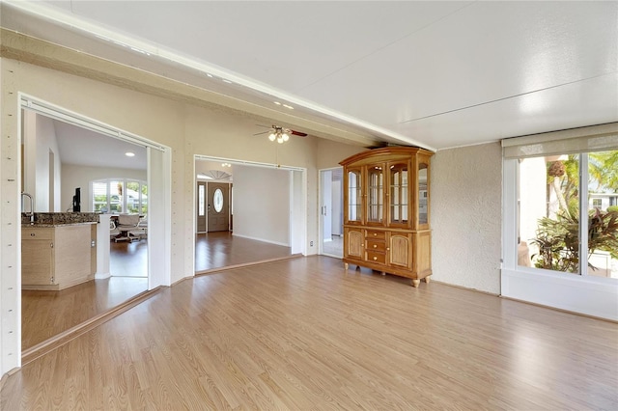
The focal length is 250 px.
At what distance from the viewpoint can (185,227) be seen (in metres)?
4.18

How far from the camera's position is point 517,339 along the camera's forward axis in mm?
2408

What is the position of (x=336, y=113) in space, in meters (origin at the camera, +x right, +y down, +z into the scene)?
(0.30, -1.01, 2.75)

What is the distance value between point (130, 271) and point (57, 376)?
3.09 m

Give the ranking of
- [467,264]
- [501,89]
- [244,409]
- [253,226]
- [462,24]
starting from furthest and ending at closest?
[253,226] > [467,264] > [501,89] > [244,409] > [462,24]

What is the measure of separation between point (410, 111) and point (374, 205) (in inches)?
85.6

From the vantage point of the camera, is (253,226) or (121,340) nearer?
(121,340)

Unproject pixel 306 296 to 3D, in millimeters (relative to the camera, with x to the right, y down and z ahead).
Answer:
(-33, 1265, 3484)

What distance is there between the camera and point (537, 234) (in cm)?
344

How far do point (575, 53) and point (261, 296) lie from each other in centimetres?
369

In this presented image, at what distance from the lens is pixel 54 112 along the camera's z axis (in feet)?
7.18

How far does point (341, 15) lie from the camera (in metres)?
1.24

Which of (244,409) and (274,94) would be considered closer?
(244,409)

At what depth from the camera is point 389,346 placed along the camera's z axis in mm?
2275

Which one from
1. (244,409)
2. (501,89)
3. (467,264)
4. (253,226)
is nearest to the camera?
(244,409)

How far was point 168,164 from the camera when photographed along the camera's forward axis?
12.3ft

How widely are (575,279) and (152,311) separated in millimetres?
5101

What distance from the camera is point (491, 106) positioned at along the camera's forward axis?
236 cm

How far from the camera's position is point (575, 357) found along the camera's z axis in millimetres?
2117

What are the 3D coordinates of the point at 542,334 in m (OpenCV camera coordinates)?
(2.32, 1.28, 2.50)

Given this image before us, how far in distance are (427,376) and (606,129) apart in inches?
131

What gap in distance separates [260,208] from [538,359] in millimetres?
7170

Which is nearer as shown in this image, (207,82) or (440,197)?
(207,82)
